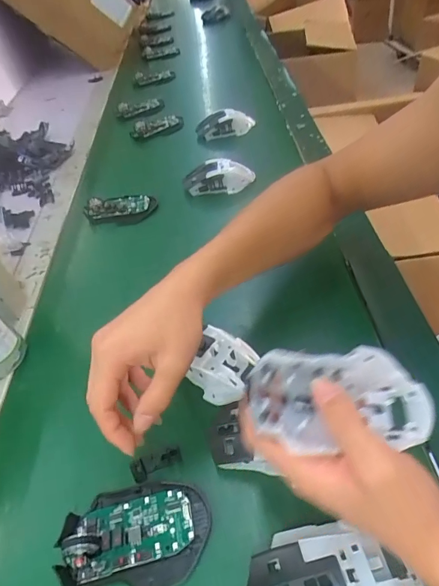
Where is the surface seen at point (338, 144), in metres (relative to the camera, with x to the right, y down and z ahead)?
(0.289, -0.360, 0.945)

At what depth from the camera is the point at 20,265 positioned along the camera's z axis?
568mm

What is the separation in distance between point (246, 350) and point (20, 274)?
0.364 meters

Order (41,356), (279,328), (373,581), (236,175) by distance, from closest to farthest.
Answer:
(373,581) < (279,328) < (41,356) < (236,175)

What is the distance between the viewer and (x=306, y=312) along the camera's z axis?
489 millimetres

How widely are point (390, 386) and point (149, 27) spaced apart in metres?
1.496

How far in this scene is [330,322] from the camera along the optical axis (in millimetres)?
497

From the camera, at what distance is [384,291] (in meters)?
0.505

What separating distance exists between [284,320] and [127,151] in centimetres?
51.9

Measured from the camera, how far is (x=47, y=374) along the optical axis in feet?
1.752

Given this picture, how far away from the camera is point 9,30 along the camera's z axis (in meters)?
1.132

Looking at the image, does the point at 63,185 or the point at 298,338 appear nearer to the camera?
the point at 298,338

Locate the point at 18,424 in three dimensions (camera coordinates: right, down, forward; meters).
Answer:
(-0.242, 0.159, 0.469)

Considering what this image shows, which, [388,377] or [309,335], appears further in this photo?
[309,335]

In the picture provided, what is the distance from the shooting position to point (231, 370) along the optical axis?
0.371 meters

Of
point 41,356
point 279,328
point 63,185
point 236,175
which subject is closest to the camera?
point 279,328

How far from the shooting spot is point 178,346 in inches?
11.41

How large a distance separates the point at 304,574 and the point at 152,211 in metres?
0.504

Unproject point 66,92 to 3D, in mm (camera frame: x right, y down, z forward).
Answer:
(-409, -536, 1044)

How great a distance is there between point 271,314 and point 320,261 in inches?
3.55

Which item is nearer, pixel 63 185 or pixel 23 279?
pixel 23 279

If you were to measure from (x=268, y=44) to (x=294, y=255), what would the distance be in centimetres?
116.3

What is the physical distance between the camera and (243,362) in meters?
0.383
